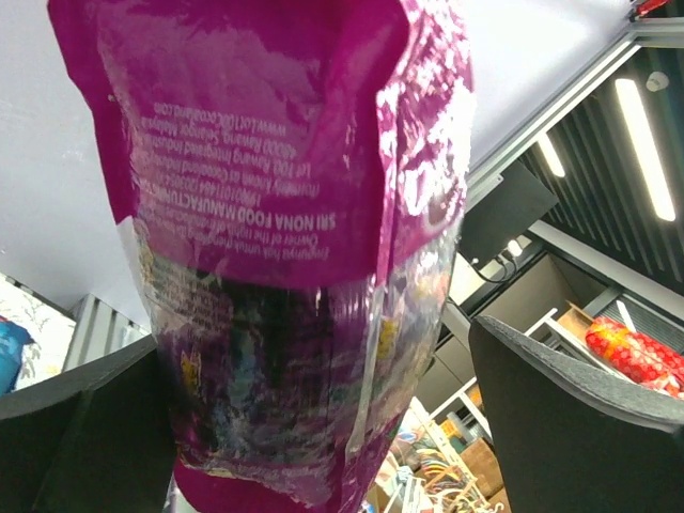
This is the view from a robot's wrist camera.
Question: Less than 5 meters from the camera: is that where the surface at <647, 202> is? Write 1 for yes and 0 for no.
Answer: 1

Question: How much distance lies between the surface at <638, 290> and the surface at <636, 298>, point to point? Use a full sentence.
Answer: Measured in 3D, the distance from the surface at <638, 290> to the surface at <636, 298> is 0.09 meters.

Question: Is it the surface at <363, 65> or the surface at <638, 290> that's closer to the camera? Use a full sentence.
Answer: Of the two, the surface at <363, 65> and the surface at <638, 290>, the one nearest the camera is the surface at <363, 65>.

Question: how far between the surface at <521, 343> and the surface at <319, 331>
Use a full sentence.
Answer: A string stretched from the surface at <521, 343> to the surface at <319, 331> would measure 0.05 meters.

